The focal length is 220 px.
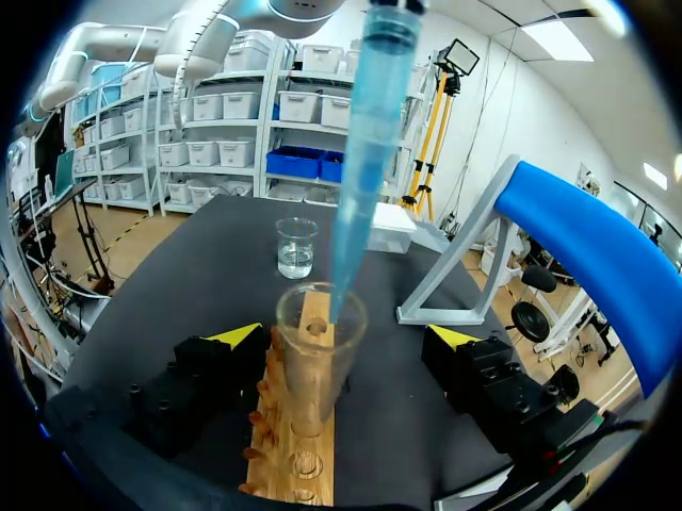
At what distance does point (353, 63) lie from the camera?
123.7cm

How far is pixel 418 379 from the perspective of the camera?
237mm

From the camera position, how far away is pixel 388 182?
199.3 centimetres

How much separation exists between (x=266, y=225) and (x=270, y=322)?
279mm

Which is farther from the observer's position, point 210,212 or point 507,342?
point 210,212

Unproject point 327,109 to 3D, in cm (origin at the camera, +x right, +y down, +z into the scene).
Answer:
(-12.6, -97.2, 134.3)

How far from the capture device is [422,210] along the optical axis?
233.9 centimetres

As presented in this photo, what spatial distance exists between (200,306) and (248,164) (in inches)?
70.43

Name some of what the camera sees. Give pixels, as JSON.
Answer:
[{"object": "beaker", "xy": [295, 247]}, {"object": "clear test tube", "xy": [318, 362]}]

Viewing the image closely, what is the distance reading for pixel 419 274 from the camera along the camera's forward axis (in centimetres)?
43.4

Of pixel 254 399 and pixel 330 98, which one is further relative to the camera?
pixel 330 98

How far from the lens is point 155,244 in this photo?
141.7cm

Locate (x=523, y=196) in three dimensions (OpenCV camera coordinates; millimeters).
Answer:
(184, -55, 174)

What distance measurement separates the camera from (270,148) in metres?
1.704

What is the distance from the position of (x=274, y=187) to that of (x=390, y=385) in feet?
6.463

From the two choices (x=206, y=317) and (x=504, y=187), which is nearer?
(x=504, y=187)

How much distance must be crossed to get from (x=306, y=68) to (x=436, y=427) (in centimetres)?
189.2

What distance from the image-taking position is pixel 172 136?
172.9 centimetres
